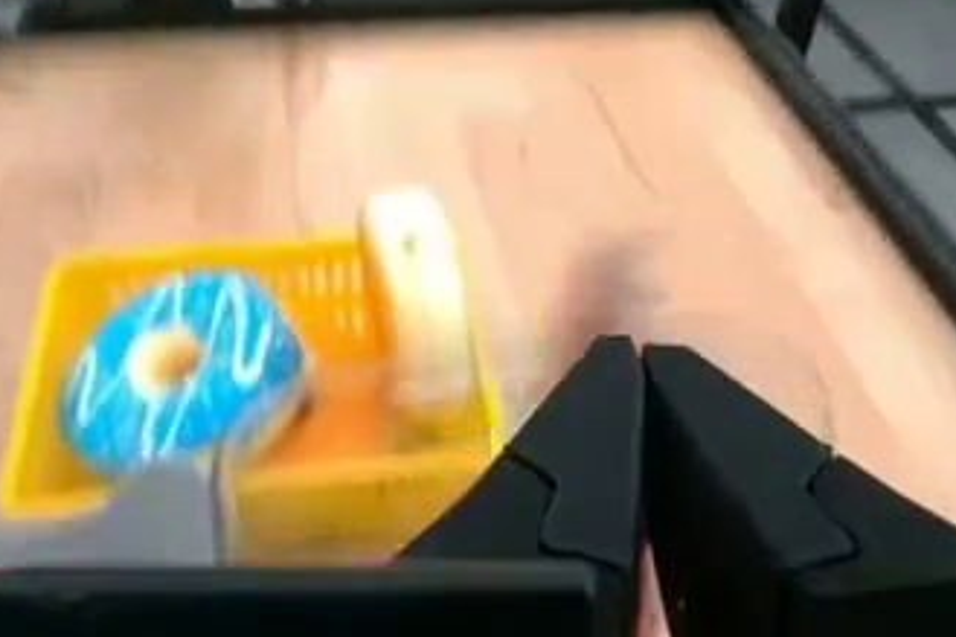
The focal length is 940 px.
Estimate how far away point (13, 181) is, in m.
0.46
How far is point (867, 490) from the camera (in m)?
0.07
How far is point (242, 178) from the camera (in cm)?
47.7
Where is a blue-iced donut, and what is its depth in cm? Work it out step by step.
Location: (184, 382)
Opposite edges: (65, 388), (300, 349)
Size in pixels = sqrt((300 - 65)**2 + (388 - 349)**2) = 238 px
Actual size ~ 7.8 cm
Distance = focal length * actual size / size in pixels = 940 * 7.8 / 238 = 30.8 cm
